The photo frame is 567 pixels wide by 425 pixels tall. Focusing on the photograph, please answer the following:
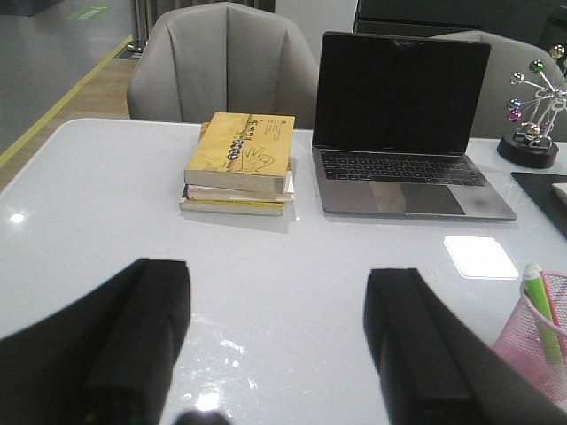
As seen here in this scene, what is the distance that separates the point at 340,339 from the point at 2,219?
473mm

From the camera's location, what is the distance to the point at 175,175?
71.6 centimetres

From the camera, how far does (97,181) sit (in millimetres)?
681

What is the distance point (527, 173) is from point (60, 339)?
0.89 m

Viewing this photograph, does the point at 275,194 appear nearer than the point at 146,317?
No

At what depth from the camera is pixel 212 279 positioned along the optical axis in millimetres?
529

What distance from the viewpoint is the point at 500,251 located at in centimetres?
61.8

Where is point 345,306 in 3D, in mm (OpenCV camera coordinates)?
(72, 133, 507)

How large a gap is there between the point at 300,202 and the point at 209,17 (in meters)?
0.63

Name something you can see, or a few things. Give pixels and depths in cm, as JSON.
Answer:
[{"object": "green marker", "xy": [542, 305], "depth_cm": 40.5}, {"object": "holder", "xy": [532, 351], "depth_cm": 41.0}]

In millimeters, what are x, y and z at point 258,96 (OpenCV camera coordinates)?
(-67, -249, 1128)

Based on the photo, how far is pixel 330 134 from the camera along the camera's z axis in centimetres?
81.0

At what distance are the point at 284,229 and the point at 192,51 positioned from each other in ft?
2.10

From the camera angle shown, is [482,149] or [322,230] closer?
[322,230]

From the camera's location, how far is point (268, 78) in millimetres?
1107

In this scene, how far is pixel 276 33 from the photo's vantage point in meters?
1.08

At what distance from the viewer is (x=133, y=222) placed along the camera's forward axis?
0.61 metres

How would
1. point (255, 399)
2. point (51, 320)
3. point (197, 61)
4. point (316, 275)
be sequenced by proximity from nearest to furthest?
point (51, 320) → point (255, 399) → point (316, 275) → point (197, 61)
